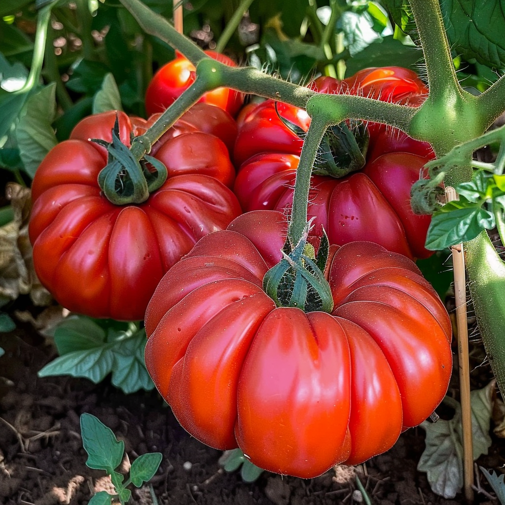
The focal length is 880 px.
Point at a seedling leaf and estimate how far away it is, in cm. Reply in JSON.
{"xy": [100, 354], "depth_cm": 42.1}
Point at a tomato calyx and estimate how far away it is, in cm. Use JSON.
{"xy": [337, 147], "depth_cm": 39.2}
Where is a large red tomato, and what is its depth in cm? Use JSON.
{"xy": [296, 352], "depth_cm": 31.0}
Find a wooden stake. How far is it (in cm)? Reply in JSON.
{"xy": [463, 360], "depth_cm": 37.1}
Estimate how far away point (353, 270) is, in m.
0.348
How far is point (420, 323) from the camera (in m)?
0.327
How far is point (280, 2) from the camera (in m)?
0.546
